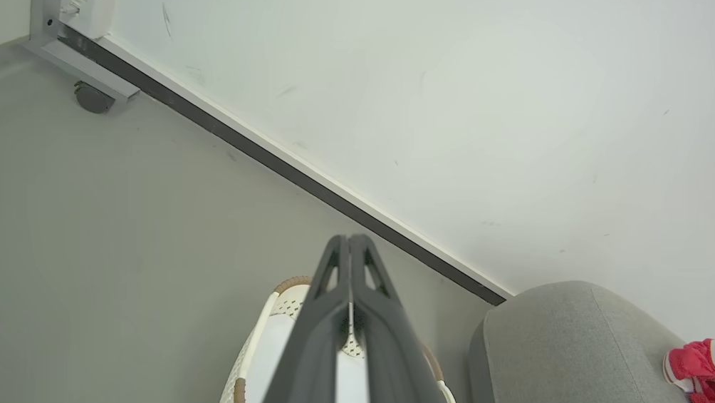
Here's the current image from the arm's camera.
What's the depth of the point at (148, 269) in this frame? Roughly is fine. 0.51 m
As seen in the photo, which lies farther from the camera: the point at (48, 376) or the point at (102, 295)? the point at (102, 295)
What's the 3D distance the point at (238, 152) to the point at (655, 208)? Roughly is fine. 0.94 m
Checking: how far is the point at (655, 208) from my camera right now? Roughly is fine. 0.77 m
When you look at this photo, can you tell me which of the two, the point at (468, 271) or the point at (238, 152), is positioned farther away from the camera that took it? the point at (468, 271)
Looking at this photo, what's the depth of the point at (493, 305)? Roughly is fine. 1.00 m
